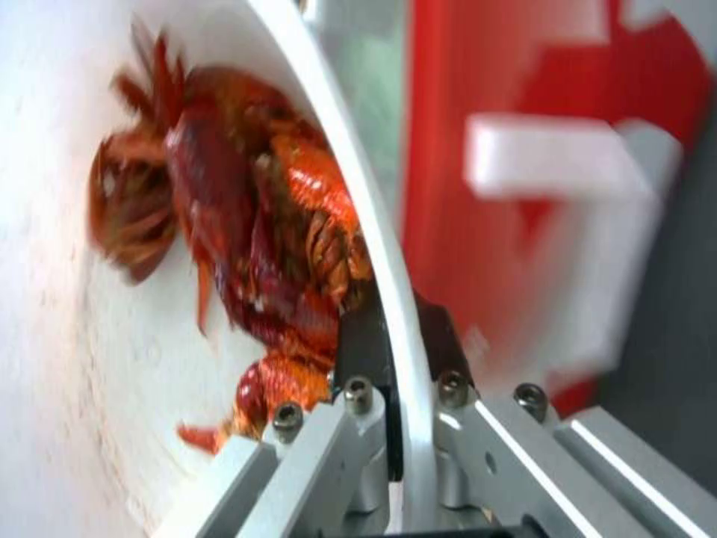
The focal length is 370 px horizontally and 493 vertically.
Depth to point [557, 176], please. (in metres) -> 0.22 metres from the camera.
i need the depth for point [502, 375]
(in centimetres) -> Close to 32 centimetres.
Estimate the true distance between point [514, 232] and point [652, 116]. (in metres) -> My estimate is 0.13 metres.
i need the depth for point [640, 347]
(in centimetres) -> Its depth is about 36 centimetres.
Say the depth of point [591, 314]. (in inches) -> Depth: 13 inches.
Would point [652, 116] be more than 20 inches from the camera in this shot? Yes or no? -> No
